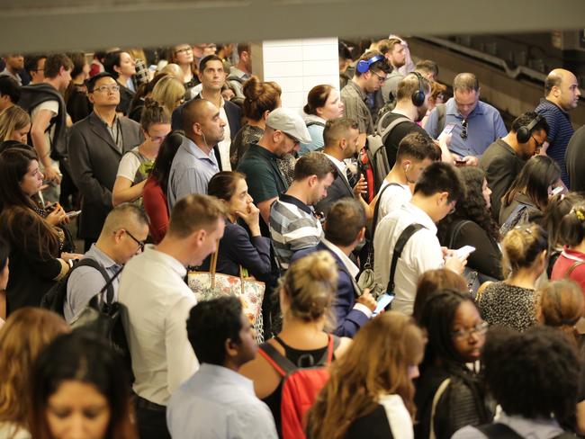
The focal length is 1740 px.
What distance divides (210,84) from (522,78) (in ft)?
55.5

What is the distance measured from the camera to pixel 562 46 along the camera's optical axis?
3100 cm

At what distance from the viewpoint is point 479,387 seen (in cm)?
659

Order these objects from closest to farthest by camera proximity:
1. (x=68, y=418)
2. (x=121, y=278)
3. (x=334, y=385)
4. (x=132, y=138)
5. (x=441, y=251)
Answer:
(x=68, y=418)
(x=334, y=385)
(x=121, y=278)
(x=441, y=251)
(x=132, y=138)

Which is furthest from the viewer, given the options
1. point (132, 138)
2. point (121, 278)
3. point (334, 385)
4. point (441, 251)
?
point (132, 138)

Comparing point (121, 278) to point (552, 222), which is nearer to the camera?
point (121, 278)

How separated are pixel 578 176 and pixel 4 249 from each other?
5.56 meters

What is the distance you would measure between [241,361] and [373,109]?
1225cm

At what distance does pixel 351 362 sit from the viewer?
19.9ft

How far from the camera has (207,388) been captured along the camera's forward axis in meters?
6.13

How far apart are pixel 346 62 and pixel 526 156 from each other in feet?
25.8

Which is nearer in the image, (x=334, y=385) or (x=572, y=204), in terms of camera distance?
(x=334, y=385)

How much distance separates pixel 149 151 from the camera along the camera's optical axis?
1192cm

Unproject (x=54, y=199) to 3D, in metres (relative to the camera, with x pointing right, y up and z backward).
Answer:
(-2.13, 0.18, -15.61)

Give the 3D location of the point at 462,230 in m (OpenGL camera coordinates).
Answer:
(0.94, -0.06, -9.66)

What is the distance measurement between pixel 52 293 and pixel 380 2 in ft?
14.4

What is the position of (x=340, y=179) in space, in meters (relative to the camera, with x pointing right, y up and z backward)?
(0.32, 0.26, -11.52)

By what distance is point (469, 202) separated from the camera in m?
9.78

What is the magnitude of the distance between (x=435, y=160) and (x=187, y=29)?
5.80m

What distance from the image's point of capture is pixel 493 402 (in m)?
6.85

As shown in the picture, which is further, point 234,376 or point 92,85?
point 92,85

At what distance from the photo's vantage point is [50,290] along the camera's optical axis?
30.3 feet

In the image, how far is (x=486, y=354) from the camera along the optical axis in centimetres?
602
